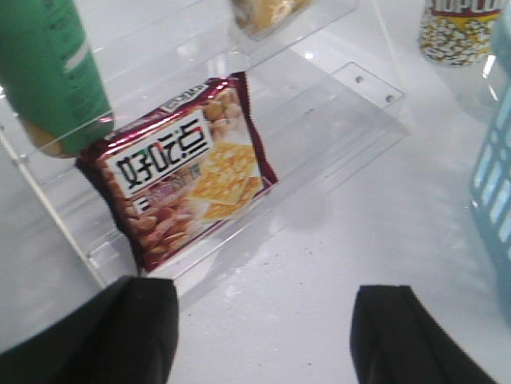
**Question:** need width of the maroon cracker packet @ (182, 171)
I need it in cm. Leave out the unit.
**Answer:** 14

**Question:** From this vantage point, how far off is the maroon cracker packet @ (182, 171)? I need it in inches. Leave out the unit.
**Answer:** 14

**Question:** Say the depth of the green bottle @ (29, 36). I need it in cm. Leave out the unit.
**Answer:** 28

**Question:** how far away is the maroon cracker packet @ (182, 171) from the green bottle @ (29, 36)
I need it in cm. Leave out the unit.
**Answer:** 13

